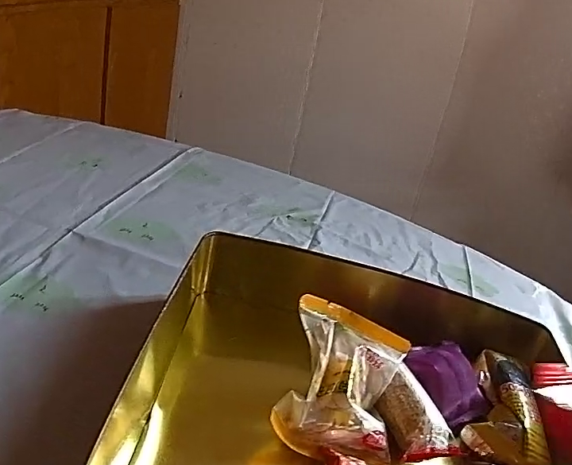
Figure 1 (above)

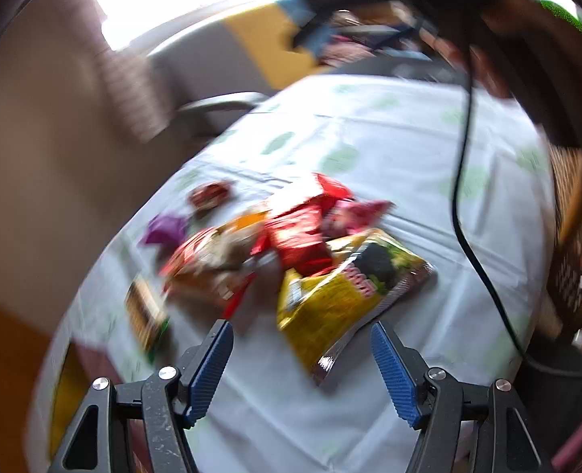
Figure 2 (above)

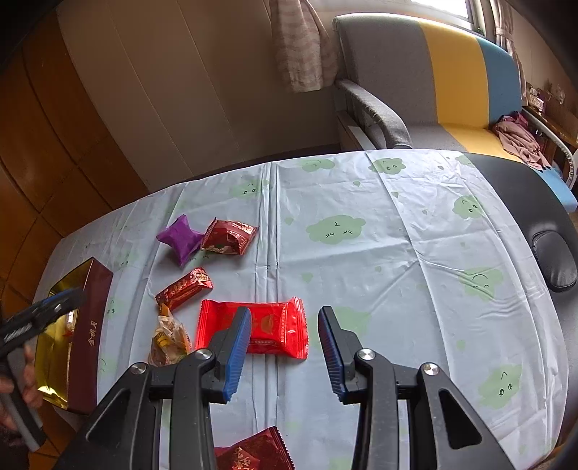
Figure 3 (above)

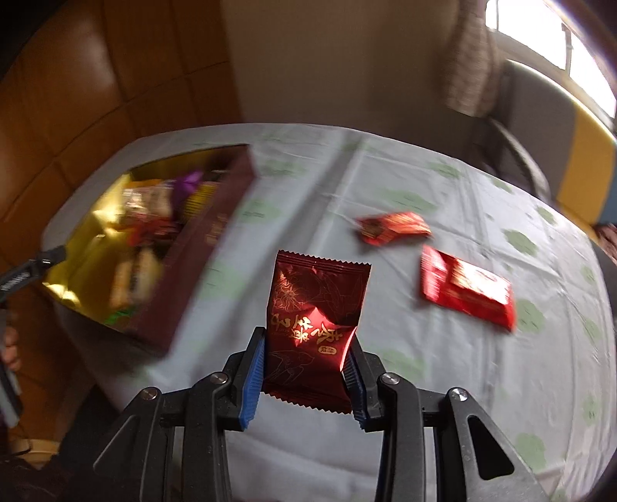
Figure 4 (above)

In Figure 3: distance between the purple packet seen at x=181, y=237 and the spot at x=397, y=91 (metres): 0.955
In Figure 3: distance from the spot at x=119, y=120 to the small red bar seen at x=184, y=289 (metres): 1.473
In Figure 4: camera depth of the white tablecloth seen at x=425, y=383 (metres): 0.148
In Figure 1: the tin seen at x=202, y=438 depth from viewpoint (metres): 0.234
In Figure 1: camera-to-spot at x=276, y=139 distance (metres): 1.475
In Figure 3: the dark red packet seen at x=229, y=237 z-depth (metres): 0.268
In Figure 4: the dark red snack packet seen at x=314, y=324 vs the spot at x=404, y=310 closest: dark red snack packet seen at x=314, y=324
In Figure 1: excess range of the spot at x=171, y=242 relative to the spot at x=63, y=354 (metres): 0.139
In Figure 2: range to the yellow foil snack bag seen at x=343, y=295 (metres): 0.155
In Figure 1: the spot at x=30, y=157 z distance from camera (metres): 0.505
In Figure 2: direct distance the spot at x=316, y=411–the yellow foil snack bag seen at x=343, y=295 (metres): 0.084
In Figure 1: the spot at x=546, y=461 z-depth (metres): 0.251
